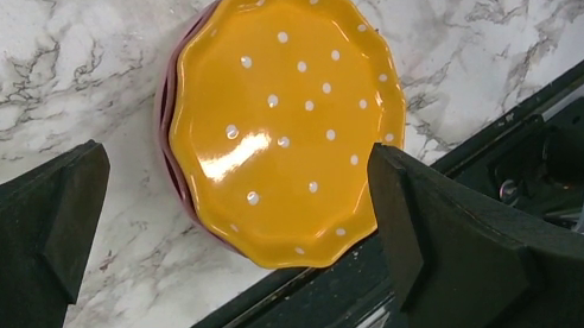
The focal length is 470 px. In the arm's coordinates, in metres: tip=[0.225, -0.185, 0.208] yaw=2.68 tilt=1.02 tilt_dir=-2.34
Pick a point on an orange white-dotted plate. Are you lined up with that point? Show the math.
Orange white-dotted plate: pixel (290, 92)
Where the gripper would land if lowered straight down: (123, 142)
Gap right in the image ≈ 0.105 m
Gap up in the image ≈ 0.036 m
Image right, in the arm's axes = (cos(yaw), sin(yaw)) = (cos(2.68), sin(2.68)) = (-0.895, 0.445)
Image up, in the arm's axes = (-sin(yaw), cos(yaw)) = (-0.445, -0.895)
Move = gap right · image right + gap up · image up = 0.105 · (-0.895, 0.445) + 0.036 · (-0.445, -0.895) = (-0.110, 0.015) m
New position = tip + move = (0.225, -0.185) + (-0.110, 0.015) = (0.115, -0.170) m
Distance to move = √((-0.110)² + 0.015²) = 0.111 m
Lined up (within 0.02 m)? 0.111 ≥ 0.02, so no
